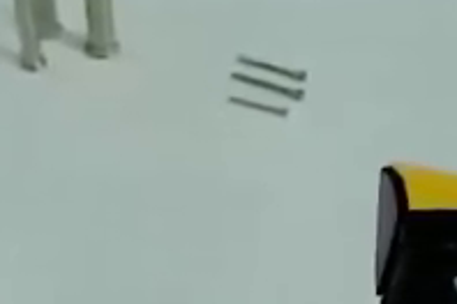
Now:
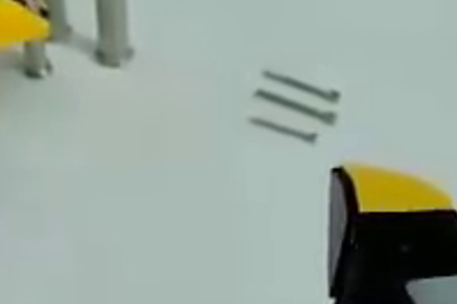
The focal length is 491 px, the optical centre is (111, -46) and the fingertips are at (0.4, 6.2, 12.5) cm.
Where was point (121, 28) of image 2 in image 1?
[108, 24]
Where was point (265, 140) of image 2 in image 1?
[242, 119]
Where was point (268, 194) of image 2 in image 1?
[248, 173]
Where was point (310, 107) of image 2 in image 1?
[280, 86]
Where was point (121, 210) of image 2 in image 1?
[117, 182]
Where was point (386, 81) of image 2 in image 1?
[357, 66]
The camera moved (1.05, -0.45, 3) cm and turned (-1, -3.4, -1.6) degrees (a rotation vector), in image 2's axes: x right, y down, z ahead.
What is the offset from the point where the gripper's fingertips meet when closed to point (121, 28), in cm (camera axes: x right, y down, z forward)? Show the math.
Same point in image 1: (108, 24)
Lens distortion: small
With the camera's turn undone = (108, 24) rotated by (1, 3.4, 1.6) degrees = (135, 16)
Shift in x = 135 - 121 = 14 px
Pixels from centre = 135 - 111 = 24 px
Depth = (focal length * move right - pixels from centre * move ahead) / shift = (491 * 1.05 - 24 * 3) / 14 = (515.55 - 72) / 14 = 443.55 / 14 = 31.7 cm
Right of the camera = (x - centre x) * depth / focal length = (121 - 111) * 31.7 / 491 = 0.6 cm
Down from the camera = (y - centre y) * depth / focal length = (28 - (-46)) * 31.7 / 491 = 4.8 cm
From the fingertips = (right, down, depth) - fingertips = (0.6, 4.8, 31.7) - (0.4, 6.2, 12.5) = (0.2, -1.4, 19.2) cm
Between the fingers? no
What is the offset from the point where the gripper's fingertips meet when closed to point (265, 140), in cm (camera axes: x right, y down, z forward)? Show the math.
Same point in image 1: (242, 119)
Lens distortion: too large to triangulate
Estimated depth ~ 24.2 cm
Right of the camera ~ 8.3 cm
Down from the camera ~ 10.0 cm
From the fingertips = (right, down, depth) - fingertips = (8.3, 10.0, 24.2) - (0.4, 6.2, 12.5) = (7.9, 3.8, 11.7) cm
Between the fingers? no
